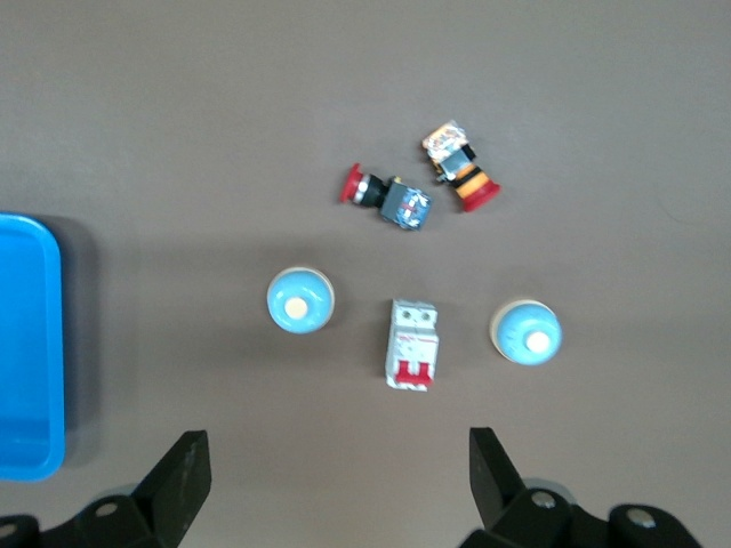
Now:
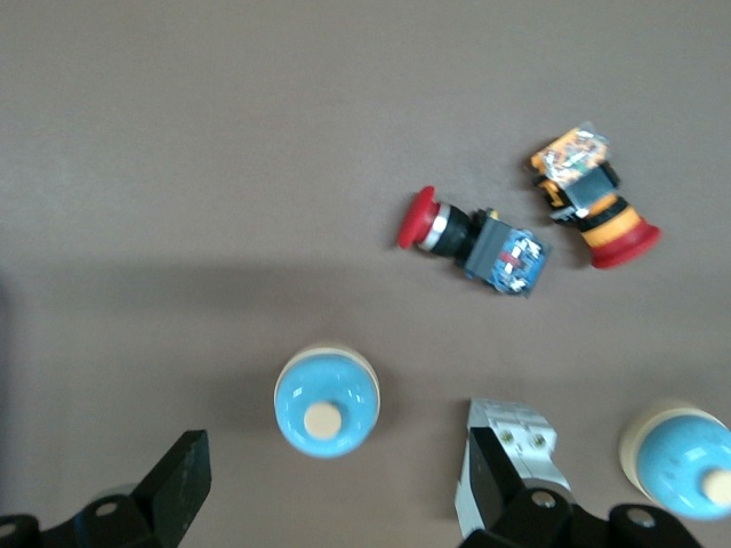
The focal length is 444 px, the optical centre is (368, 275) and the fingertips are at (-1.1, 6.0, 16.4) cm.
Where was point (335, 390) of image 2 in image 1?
[304, 292]
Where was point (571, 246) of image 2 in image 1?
[453, 198]
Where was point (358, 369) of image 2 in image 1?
[318, 279]
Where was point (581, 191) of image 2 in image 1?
[450, 164]
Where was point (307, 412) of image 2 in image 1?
[286, 304]
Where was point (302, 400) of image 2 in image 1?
[283, 297]
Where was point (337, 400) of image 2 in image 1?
[304, 297]
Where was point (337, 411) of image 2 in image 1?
[304, 303]
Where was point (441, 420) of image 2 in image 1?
[374, 312]
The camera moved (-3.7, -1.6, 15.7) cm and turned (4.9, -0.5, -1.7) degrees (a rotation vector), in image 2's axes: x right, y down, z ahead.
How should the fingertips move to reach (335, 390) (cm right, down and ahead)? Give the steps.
In image 1: (304, 292)
Lens distortion: small
Without the rotation = (304, 292) rotated by (-4.9, 0.5, 1.7) degrees = (306, 328)
Disparity in y = 328 - 390 = -62 px
Pixels from centre = 328 - 275 = 53 px
Depth = (focal length · move down - pixels from centre · move ahead) / disparity = (444 · (-1.6) - 53 · 15.7) / (-62) = (-710.4 - 832.1) / (-62) = -1542.5 / (-62) = 24.9 cm
Right of the camera = (x - centre x) · depth / focal length = (335 - 368) · 24.9 / 444 = -1.9 cm
Down from the camera = (y - centre y) · depth / focal length = (390 - 275) · 24.9 / 444 = 6.4 cm
Offset = (right, down, depth) - fingertips = (-1.9, 6.4, 24.9) - (-1.1, 6.0, 16.4) = (-0.8, 0.4, 8.5) cm
Would closing now pinch that exact spot? no
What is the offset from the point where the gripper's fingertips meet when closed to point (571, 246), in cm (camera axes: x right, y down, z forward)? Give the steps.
In image 1: (453, 198)
Lens distortion: small
Without the rotation = (453, 198) rotated by (-4.9, 0.5, 1.7) degrees = (458, 239)
Disparity in x = 458 - 571 = -113 px
Pixels from centre = 458 - 368 = 90 px
Depth = (focal length · move right - pixels from centre · move ahead) / disparity = (444 · (-3.7) - 90 · 15.7) / (-113) = (-1642.8 - 1413) / (-113) = -3055.8 / (-113) = 27.0 cm
Right of the camera ≈ 12.5 cm
Down from the camera ≈ -1.8 cm
Offset = (right, down, depth) - fingertips = (12.5, -1.8, 27.0) - (-1.1, 6.0, 16.4) = (13.6, -7.8, 10.6) cm
Would closing now pinch that exact spot? no
